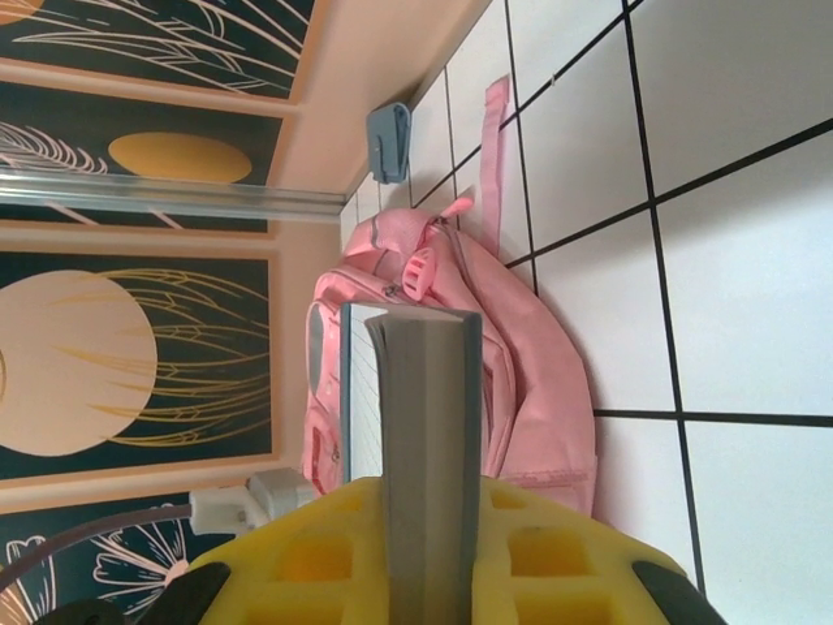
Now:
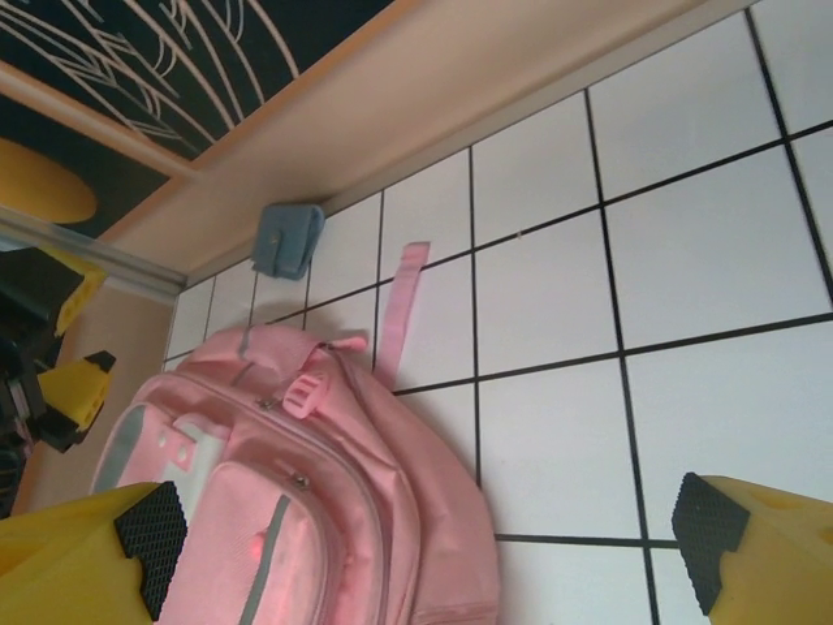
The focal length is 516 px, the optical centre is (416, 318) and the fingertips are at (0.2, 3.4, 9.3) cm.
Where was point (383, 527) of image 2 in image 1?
[486, 397]
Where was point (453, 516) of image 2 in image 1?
[542, 387]
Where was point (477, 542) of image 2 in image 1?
[564, 413]
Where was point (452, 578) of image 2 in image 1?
[535, 446]
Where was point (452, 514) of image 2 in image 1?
[541, 386]
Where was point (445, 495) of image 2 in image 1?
[537, 368]
